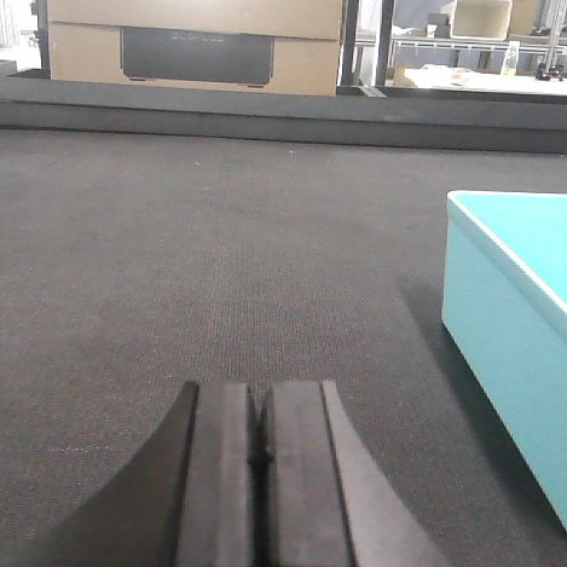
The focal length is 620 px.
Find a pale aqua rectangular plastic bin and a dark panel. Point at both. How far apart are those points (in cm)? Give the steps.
Pale aqua rectangular plastic bin: at (553, 372), depth ≈ 29.5 cm
Dark panel: at (195, 35), depth ≈ 96.7 cm
Gap across the image ≈ 44.9 cm
Depth gap = 96.7 − 29.5 = 67.2 cm
Total distance = √(gap across the image² + depth gap²) = √(44.9² + 67.2²) = 80.8 cm
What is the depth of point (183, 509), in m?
0.076
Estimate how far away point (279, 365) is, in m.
0.400
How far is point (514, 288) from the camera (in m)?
0.336
